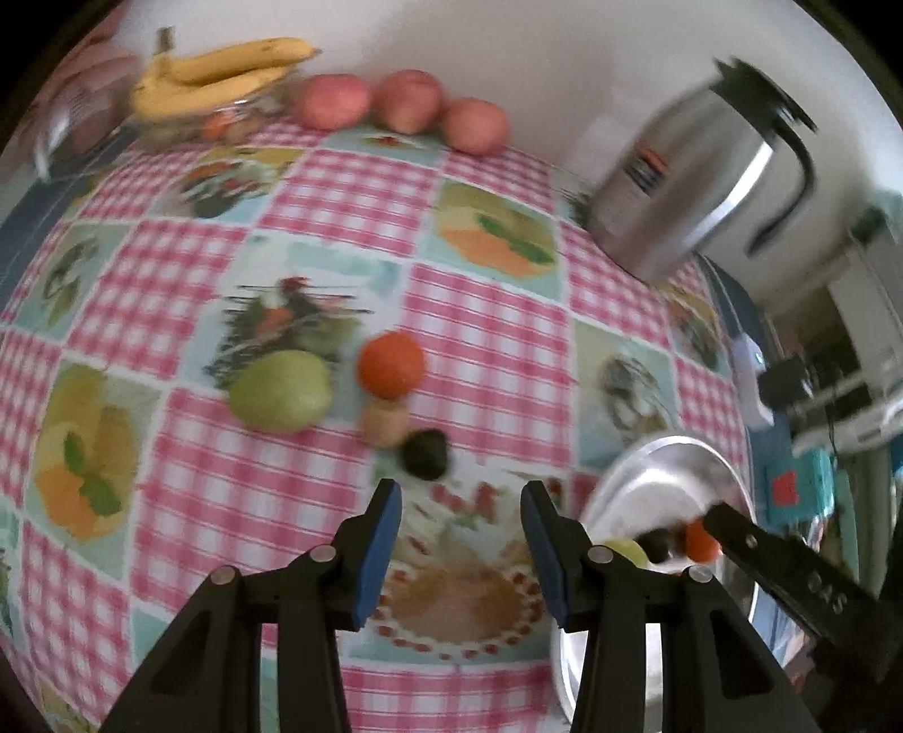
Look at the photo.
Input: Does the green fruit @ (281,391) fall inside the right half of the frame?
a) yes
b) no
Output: b
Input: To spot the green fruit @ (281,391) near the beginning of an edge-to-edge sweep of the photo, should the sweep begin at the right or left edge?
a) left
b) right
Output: a
